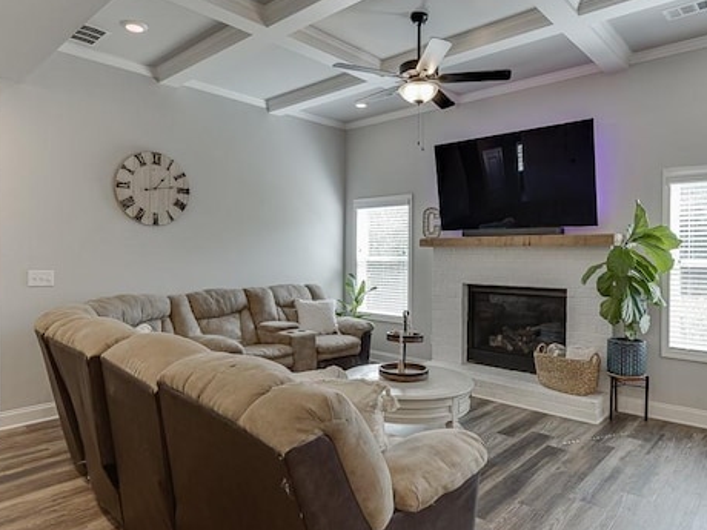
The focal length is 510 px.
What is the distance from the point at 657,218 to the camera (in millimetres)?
4303

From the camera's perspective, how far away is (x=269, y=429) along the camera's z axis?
51.3 inches

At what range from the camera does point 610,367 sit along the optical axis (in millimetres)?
4210

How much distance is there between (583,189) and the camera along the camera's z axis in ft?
14.9

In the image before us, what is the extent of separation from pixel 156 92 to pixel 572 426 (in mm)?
4881

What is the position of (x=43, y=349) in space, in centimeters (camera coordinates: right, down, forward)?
(-183, 50, 307)

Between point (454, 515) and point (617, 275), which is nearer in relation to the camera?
point (454, 515)

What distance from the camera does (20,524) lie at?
2.72 m

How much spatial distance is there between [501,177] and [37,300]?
4.37 metres

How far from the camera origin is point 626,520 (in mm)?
2668

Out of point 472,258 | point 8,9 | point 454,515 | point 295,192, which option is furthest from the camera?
point 295,192

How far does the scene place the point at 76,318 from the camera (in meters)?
2.80

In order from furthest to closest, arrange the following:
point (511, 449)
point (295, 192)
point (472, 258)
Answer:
point (295, 192) > point (472, 258) > point (511, 449)

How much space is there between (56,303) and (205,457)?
3.50 metres

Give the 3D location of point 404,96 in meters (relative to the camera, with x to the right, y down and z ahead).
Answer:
(0.39, -1.28, 3.79)

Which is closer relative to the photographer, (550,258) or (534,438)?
(534,438)

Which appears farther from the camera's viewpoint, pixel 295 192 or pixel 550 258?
pixel 295 192

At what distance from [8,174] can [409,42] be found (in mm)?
3448

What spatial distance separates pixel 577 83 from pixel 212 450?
473 centimetres

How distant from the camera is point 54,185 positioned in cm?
437

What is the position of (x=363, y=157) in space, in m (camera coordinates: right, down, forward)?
(0.14, -1.44, 6.71)

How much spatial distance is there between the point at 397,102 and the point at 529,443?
3.97m

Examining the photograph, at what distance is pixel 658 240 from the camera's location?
4.00m
